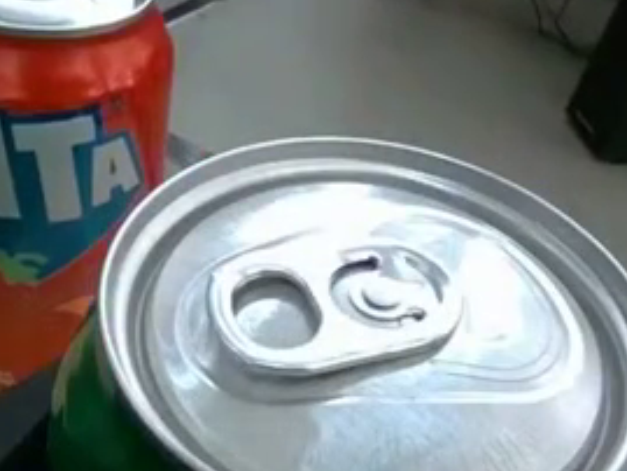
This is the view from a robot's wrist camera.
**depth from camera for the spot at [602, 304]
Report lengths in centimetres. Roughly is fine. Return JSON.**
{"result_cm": 8}

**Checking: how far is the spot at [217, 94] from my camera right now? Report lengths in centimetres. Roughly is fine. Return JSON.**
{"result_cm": 207}

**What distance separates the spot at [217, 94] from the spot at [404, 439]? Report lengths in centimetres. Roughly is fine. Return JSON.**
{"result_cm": 206}

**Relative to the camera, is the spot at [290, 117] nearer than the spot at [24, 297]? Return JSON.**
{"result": false}

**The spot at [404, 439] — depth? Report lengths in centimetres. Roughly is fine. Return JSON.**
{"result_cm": 7}

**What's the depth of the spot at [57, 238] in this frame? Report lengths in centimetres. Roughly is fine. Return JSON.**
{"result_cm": 18}

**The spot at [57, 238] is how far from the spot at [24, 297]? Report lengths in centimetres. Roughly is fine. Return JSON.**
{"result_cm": 2}

